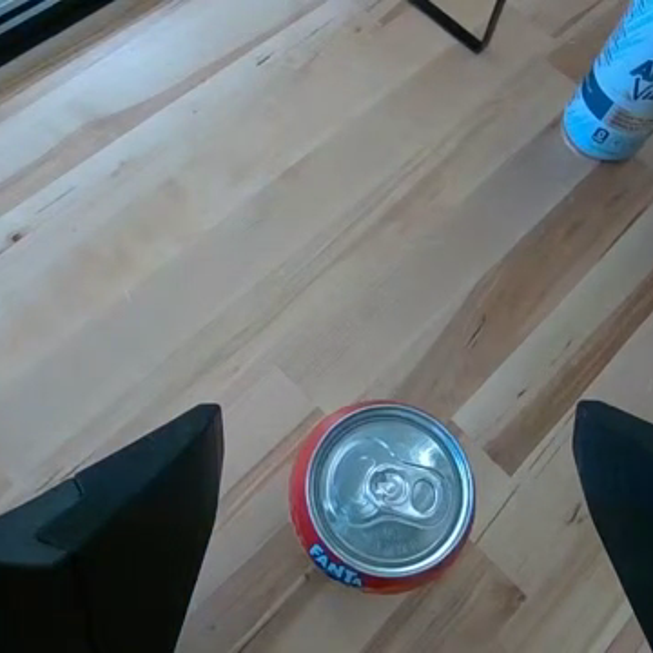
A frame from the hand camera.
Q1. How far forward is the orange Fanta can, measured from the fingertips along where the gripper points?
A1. 6.2 centimeters.

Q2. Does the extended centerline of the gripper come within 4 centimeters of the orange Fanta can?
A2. No.

